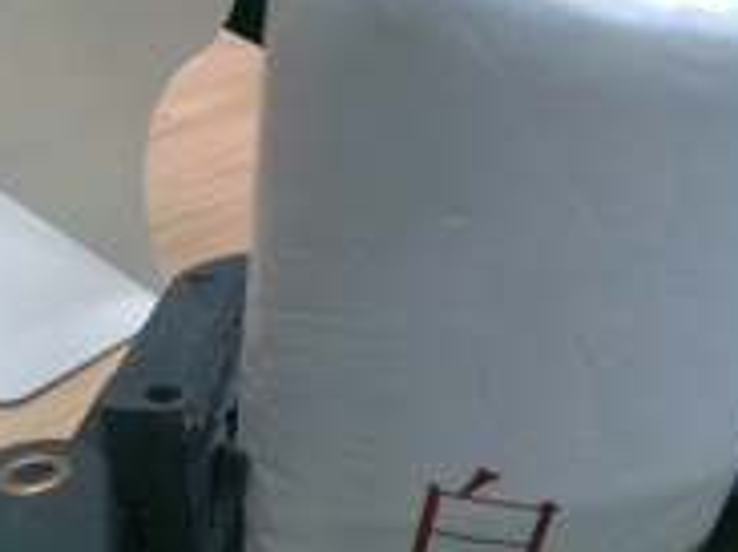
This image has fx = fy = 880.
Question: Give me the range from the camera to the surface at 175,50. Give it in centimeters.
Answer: approx. 29.8 cm

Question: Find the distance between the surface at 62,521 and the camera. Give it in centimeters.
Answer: approx. 6.4 cm

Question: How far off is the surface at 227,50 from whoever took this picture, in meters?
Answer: approx. 0.576 m

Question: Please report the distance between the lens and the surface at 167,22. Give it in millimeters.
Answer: approx. 294 mm

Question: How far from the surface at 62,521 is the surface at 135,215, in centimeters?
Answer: approx. 28.6 cm

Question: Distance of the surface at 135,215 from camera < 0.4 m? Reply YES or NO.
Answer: YES

